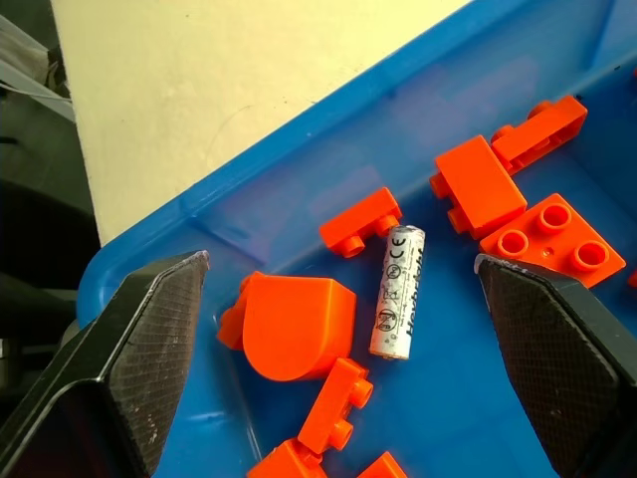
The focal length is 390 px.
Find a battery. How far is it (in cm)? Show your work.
Location: (392, 331)
Opposite edges: (388, 358), (409, 226)
Size in the image = √((409 − 388)² + (358 − 226)²) = 134 px
Physical size ≈ 4.7 cm
Depth = focal length × physical size ÷ size in the image = 390 × 4.7 ÷ 134 = 13.7 cm
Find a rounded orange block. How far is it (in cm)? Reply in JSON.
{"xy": [300, 318], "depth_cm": 13.0}
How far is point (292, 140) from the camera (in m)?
0.12
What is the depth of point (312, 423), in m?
0.13
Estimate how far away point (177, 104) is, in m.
0.23
